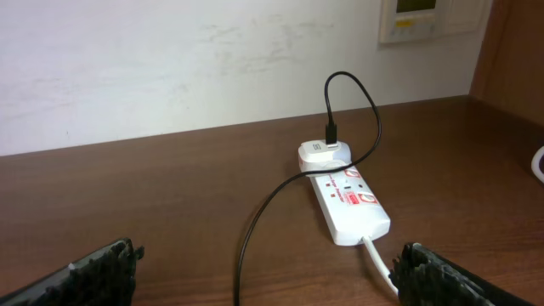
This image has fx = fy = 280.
- If you measured from the camera, how much farther would the plain white wall located at (170, 59) be than pixel (65, 259)? (in millimetres) Return JSON.
- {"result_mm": 219}
- Camera distance of the pale rectangular panel located at (422, 17)? (in millimetres) Return JSON.
- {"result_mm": 556}
- Give me the depth of the brown wooden board located at (520, 51). (in millimetres) Return JSON.
- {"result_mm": 530}
